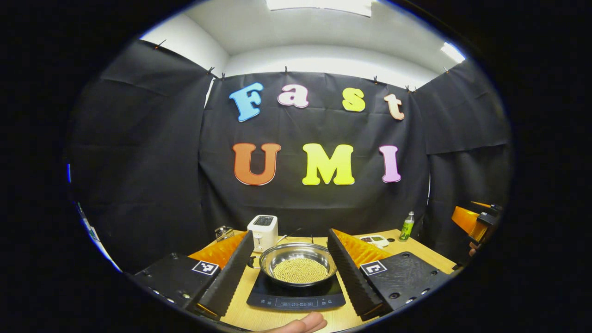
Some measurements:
What's the distance to the spot at pixel (361, 81) from the camera position? Tell me briefly. -> The spot at pixel (361, 81) appears at a camera distance of 0.969 m.
How far away from the viewer does the spot at pixel (245, 157) sit? Tell me briefly. -> Relative to the camera, the spot at pixel (245, 157) sits at a depth of 1.010 m.
Would the spot at pixel (217, 130) be more than 0.7 m from the camera in this shot? Write 1 for yes and 0 for no. -> 1
